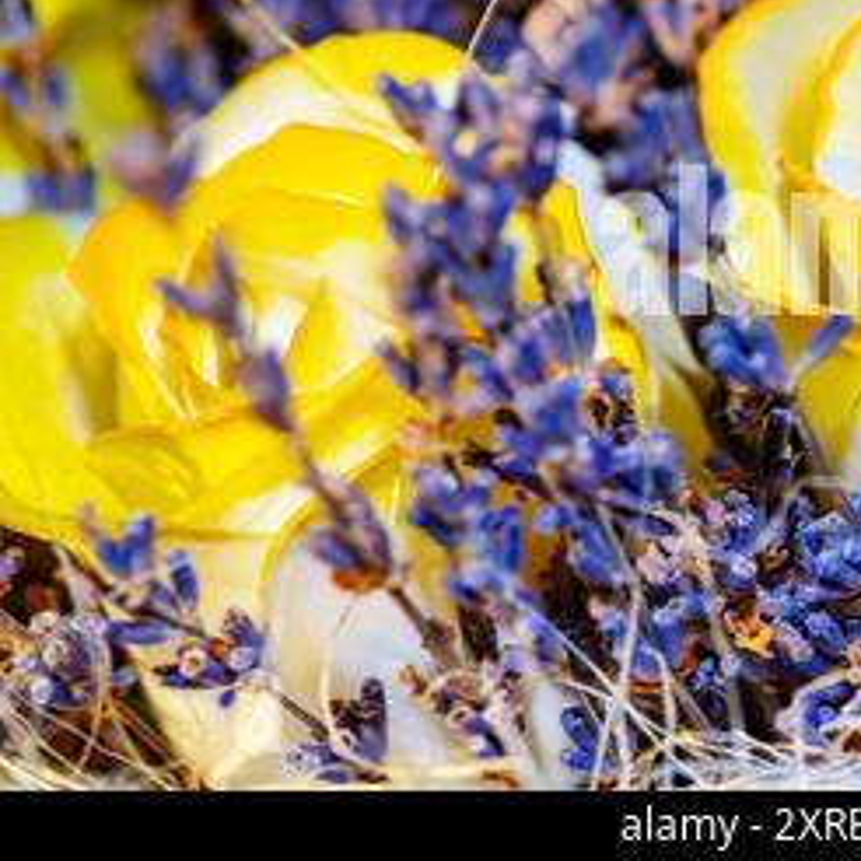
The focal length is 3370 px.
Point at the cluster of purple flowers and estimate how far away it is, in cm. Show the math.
Pixel: (614, 474)
Edges: (390, 89), (775, 719)
Size in the image = √((775 − 390)² + (719 − 89)²) = 738 px
Actual size ≈ 6.2 cm
Depth = focal length × actual size / size in the image = 3370 × 6.2 / 738 = 28.3 cm
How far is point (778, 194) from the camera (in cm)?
29.0
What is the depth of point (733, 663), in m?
0.287
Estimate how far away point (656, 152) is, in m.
0.309
